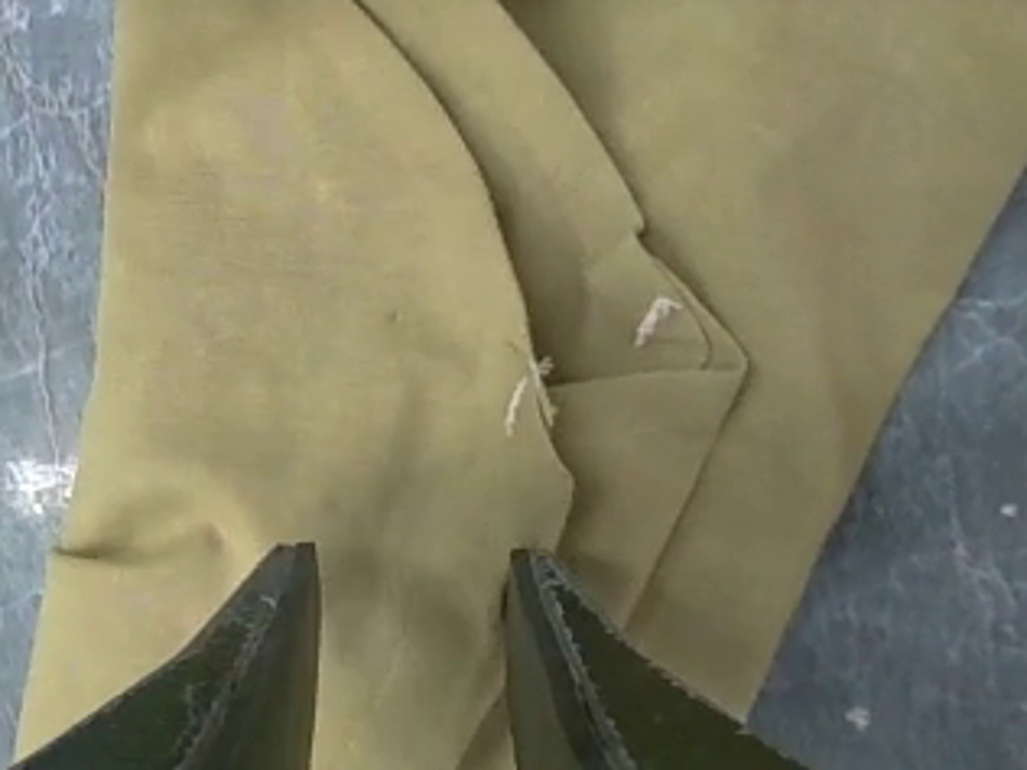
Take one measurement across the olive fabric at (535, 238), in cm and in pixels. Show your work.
Actual size ≈ 10.9 cm
Edge pixels: (119, 26), (880, 415)
Apparent size = √((880 - 119)² + (415 - 26)²) = 855 px
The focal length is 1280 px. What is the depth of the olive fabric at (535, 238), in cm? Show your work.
Depth = focal length · actual size / apparent size = 1280 · 10.9 / 855 = 16.3 cm
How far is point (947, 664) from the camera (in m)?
0.17
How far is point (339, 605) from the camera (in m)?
0.16
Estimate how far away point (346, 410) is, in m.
0.16
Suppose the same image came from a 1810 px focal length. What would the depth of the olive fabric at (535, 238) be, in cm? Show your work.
Depth = focal length · actual size / apparent size = 1810 · 10.9 / 855 = 23.1 cm
